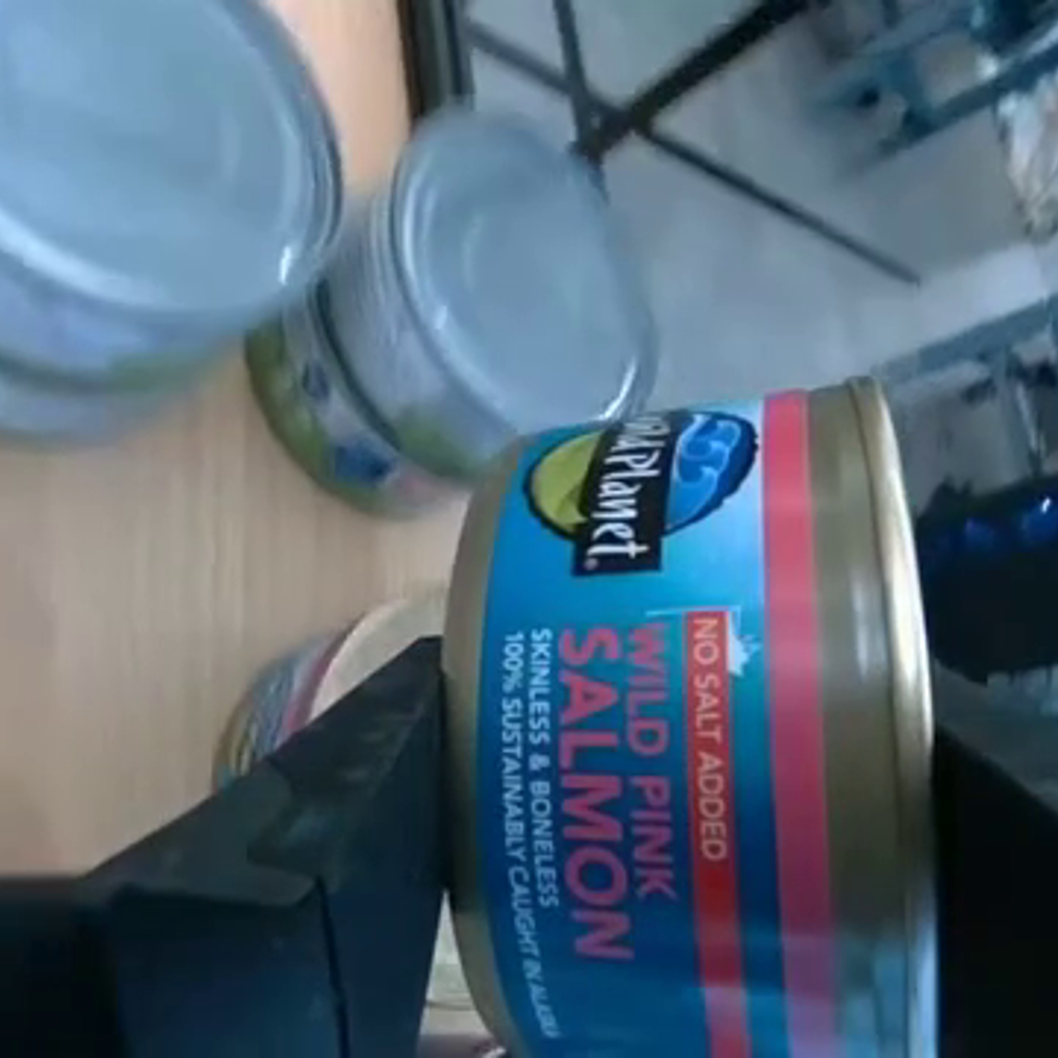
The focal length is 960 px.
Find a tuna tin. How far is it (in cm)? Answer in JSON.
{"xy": [689, 677], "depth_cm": 8.1}
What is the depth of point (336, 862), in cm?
6.3
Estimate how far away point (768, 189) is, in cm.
264.0
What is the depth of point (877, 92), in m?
3.27
